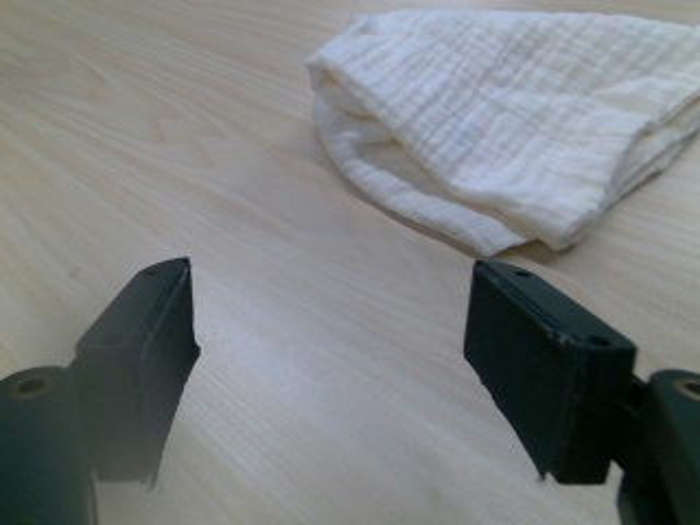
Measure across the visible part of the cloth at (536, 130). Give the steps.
Actual size ~ 16.6 cm
Endpoints: (318, 132), (699, 129)
Apparent size = sqrt((699 - 318)**2 + (132 - 129)**2) = 381 px
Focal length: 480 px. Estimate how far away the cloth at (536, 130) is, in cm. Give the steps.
Depth = focal length * actual size / apparent size = 480 * 16.6 / 381 = 20.9 cm
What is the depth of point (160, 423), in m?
0.08
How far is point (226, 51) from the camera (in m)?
0.32
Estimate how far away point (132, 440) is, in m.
0.07
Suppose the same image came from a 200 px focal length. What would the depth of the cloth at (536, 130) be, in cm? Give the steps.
Depth = focal length * actual size / apparent size = 200 * 16.6 / 381 = 8.7 cm
